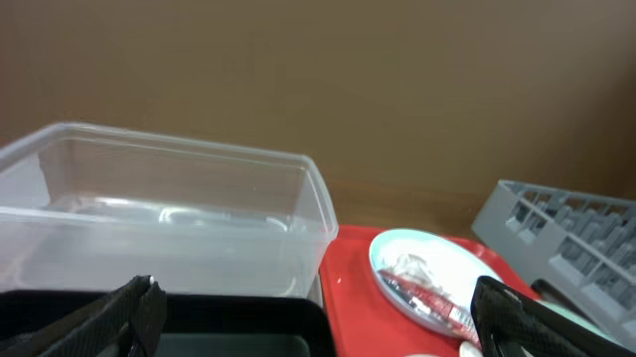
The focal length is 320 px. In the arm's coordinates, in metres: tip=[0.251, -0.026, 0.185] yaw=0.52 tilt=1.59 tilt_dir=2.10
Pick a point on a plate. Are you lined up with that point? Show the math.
Plate: pixel (455, 267)
Where the gripper would land if it went straight down: below the picture
Error right in the picture ≈ 0.245 m
Error up in the picture ≈ 0.294 m
Picture right, in the arm's axes = (cos(yaw), sin(yaw)) = (cos(0.52), sin(0.52)) = (0.868, 0.497)
Picture up, in the arm's axes = (-sin(yaw), cos(yaw)) = (-0.497, 0.868)
Move = error right × picture right + error up × picture up = 0.245 × (0.868, 0.497) + 0.294 × (-0.497, 0.868) = (0.067, 0.377) m
Goal = tip + move = (0.251, -0.026) + (0.067, 0.377) = (0.318, 0.351) m
Length of the move = √(0.067² + 0.377²) = 0.383 m
Lined up (within 0.02 m)? 0.383 ≥ 0.02, so no
